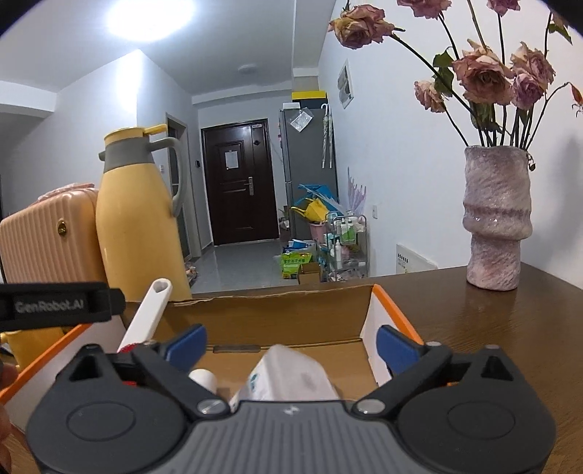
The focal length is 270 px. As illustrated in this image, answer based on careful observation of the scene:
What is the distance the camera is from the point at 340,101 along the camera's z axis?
2022 mm

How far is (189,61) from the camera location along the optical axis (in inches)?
100.76

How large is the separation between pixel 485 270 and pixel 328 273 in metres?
1.837

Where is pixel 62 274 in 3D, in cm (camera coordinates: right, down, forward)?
(-39.9, 2.0, 34.4)

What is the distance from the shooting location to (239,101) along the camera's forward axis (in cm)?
401.5

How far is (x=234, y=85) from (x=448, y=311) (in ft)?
15.194

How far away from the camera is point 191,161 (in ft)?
12.743

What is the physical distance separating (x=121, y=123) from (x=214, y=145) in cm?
227.9

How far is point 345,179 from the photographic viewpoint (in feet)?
7.915

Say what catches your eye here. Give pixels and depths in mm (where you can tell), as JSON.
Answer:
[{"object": "small white cylinder", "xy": [204, 377], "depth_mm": 220}, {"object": "white brush", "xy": [147, 315], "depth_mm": 256}, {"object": "black strap", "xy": [58, 304]}, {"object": "white tissue pack", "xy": [287, 375]}]

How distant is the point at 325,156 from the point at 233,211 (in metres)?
2.258

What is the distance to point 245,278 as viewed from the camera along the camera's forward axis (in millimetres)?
3019

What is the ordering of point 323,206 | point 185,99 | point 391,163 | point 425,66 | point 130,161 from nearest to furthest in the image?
point 130,161 < point 425,66 < point 391,163 < point 323,206 < point 185,99

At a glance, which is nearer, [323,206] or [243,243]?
[323,206]

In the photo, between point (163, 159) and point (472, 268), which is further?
point (163, 159)

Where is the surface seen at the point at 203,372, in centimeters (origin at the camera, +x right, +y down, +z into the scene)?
(-8.3, 10.0, 22.7)

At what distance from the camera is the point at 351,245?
75.29 inches

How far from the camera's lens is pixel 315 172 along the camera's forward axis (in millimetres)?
2822
